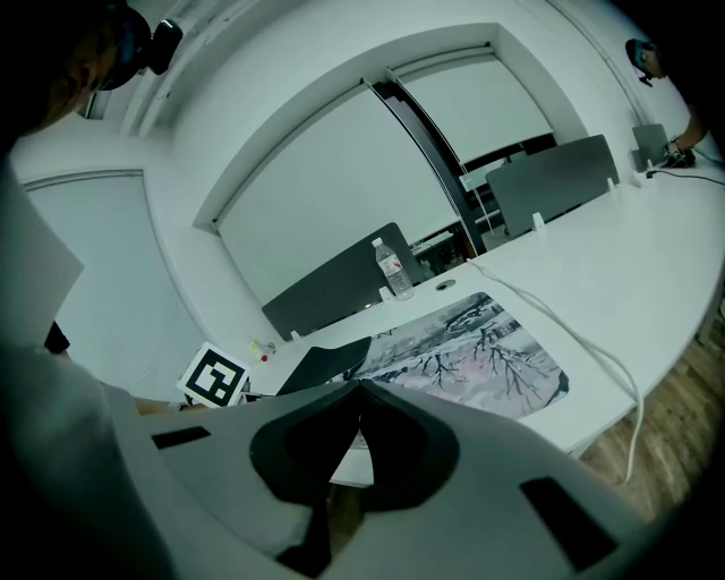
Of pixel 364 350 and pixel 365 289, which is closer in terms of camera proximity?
pixel 364 350

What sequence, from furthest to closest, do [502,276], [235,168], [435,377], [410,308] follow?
[235,168] → [410,308] → [502,276] → [435,377]

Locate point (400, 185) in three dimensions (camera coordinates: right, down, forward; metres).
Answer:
(0.172, -0.484, 0.675)

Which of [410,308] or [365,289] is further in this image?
[365,289]

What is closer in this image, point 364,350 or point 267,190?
point 364,350

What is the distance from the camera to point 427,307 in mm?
444

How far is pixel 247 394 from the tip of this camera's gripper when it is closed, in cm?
15.3

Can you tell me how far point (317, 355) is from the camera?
1.793ft

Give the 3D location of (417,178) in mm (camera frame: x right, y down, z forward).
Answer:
(245, -510, 651)

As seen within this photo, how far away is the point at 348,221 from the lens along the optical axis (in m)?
0.77

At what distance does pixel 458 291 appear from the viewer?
42.4 centimetres

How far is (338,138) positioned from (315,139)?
122 mm

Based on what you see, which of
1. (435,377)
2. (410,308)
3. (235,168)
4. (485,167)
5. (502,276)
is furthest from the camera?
(235,168)

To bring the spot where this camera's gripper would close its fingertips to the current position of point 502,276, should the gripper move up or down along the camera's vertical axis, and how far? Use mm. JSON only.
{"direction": "up", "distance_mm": 96}

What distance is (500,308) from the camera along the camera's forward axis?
0.27 meters

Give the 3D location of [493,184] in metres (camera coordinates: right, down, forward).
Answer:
(0.440, -0.368, 0.430)

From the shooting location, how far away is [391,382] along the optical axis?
0.912 ft

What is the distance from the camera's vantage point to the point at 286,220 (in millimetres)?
835

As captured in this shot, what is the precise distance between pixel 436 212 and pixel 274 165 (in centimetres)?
87.7

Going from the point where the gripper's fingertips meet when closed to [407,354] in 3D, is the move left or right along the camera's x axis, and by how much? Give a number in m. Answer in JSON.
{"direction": "right", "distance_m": 0.097}

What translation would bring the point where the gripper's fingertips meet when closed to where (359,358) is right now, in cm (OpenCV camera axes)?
(0.2, 10.3, 29.5)

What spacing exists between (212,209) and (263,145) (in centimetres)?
54.3

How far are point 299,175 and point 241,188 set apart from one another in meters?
0.43

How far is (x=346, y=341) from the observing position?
533mm

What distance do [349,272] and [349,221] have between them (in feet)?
0.92

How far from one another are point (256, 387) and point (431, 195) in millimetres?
1072

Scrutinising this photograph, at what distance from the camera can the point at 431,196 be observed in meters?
0.67
